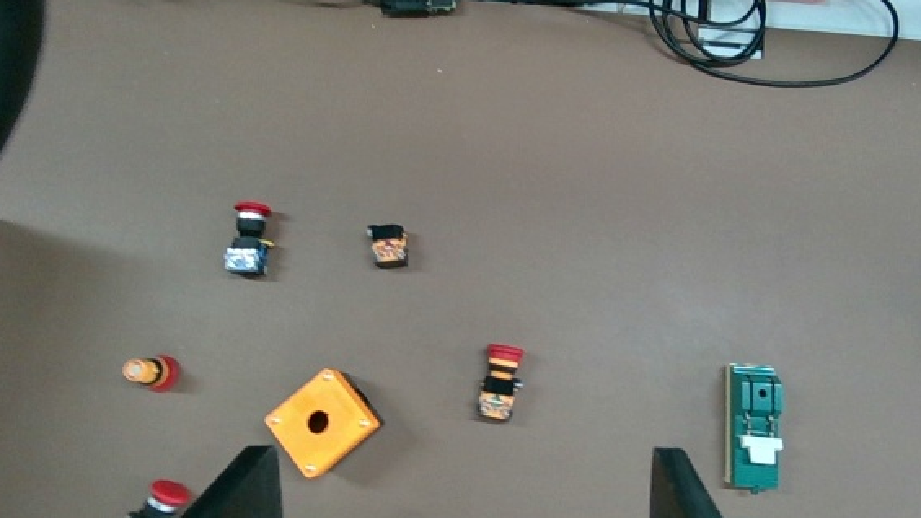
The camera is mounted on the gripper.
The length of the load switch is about 12 cm.
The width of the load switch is 5 cm.
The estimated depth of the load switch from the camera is 62 cm.
